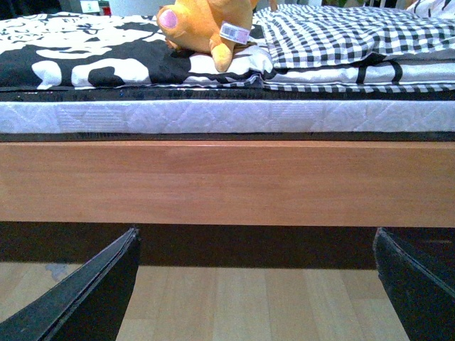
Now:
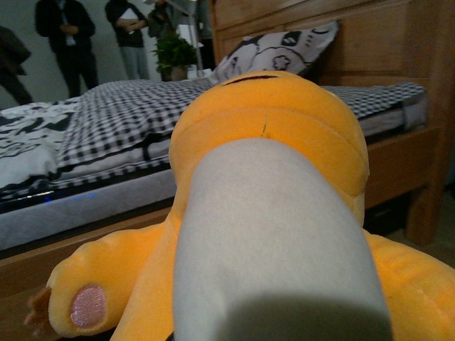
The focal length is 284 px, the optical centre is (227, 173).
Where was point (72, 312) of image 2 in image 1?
moved
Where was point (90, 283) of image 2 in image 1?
moved
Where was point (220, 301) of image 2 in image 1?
out of view
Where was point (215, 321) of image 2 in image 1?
out of view
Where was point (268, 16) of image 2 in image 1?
out of view
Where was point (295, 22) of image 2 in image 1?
out of view
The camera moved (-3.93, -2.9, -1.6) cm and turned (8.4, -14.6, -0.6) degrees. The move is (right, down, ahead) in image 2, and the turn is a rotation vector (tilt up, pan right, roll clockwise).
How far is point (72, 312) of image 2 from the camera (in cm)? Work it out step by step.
Match in image 1: it moved, so can't triangulate
Depth by eye ~ 10.5 cm
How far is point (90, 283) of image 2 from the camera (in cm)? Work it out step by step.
Match in image 1: it moved, so can't triangulate
Depth by eye ~ 10.9 cm
